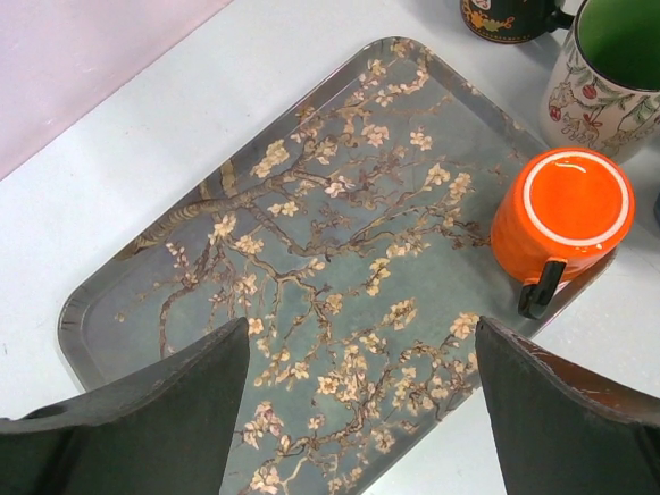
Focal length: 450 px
Is it the dark cup at pixel x=503, y=22 or the black handle at pixel x=536, y=295 that is farther from the gripper's fingertips?
The dark cup
hey, quick one: which side does the orange mug at pixel x=564, y=215 need to scoot toward to be centred horizontally in the picture?
Left
Which way, up or down in the image, would the dark cup at pixel x=503, y=22 have to slide to end up at the orange mug at pixel x=564, y=215?
Down
Can you tell me whether moving the gripper 0.08 m forward would bring its fingertips beyond the orange mug at pixel x=564, y=215?
No
